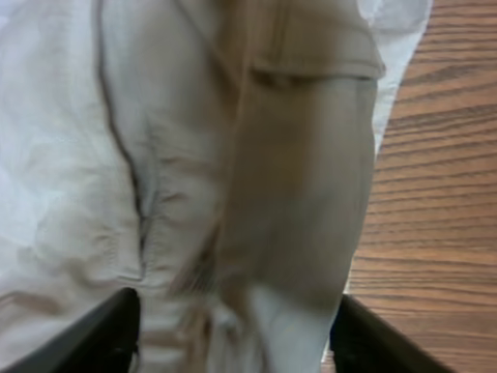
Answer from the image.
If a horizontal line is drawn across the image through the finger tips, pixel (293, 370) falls below it.
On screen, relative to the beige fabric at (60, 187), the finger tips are lower.
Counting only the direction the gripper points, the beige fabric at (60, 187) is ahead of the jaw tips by 13.0 cm.
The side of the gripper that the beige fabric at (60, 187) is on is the left.
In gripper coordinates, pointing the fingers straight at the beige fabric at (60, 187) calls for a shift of 11.8 cm to the left and 2.6 cm down.
